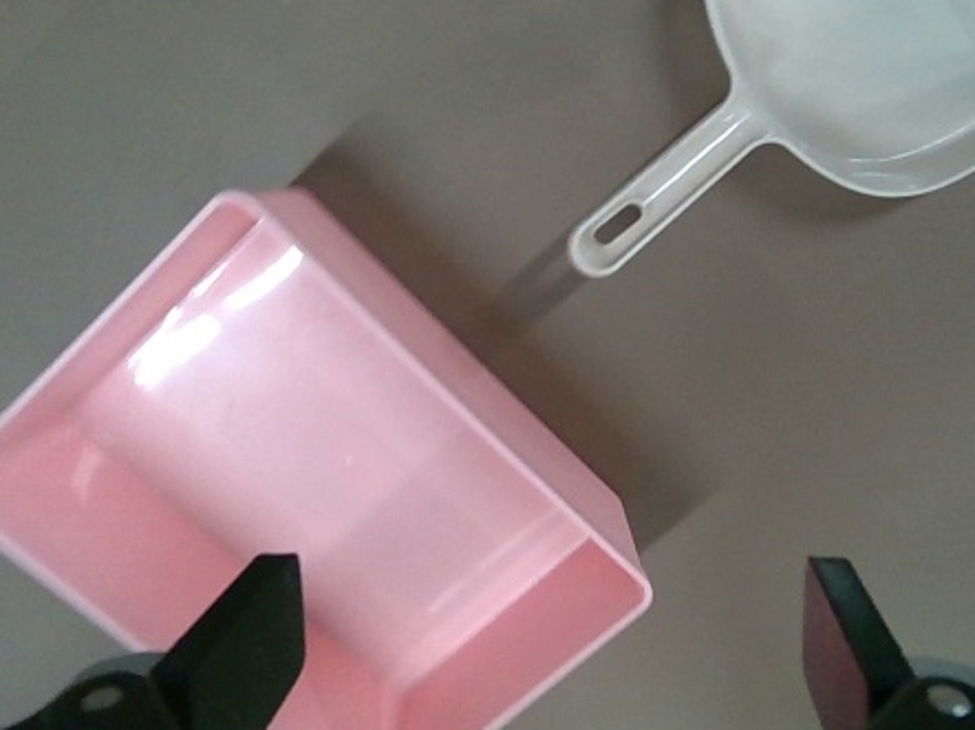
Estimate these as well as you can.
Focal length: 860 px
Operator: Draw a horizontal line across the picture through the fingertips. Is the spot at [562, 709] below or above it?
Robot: below
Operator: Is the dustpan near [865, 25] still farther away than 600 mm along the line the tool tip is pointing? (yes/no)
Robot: no
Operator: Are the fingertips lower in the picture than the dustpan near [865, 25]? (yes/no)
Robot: yes
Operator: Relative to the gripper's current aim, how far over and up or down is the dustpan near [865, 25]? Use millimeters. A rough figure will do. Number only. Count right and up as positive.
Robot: [163, 187]
